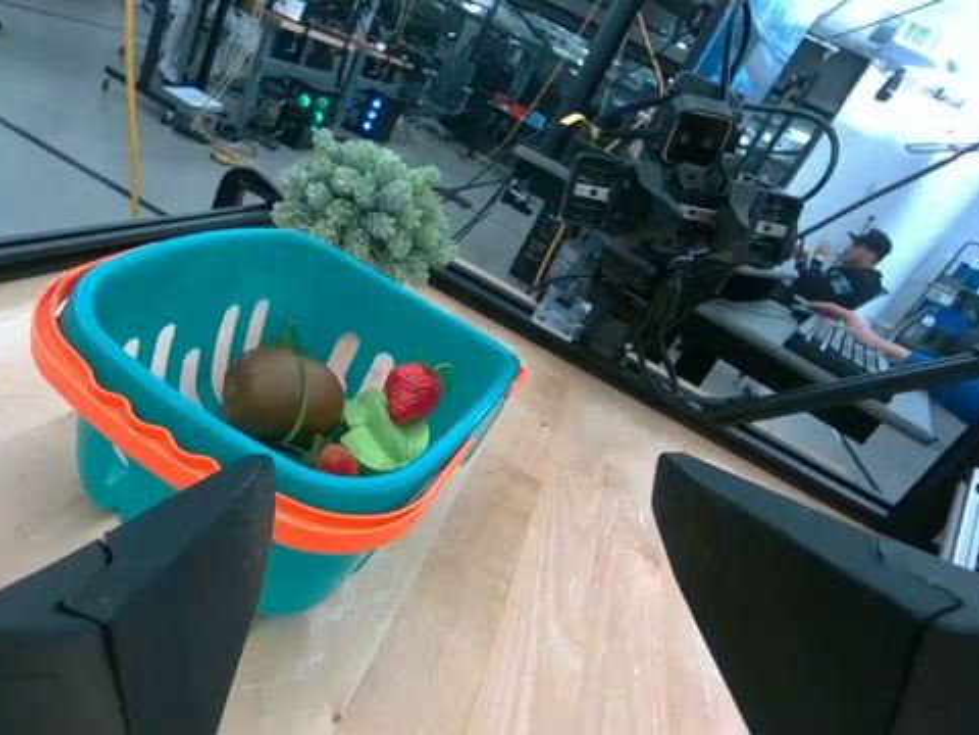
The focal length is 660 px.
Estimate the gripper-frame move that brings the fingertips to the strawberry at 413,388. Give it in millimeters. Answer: left: 10; down: 75; forward: 239
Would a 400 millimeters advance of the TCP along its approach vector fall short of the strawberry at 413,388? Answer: no
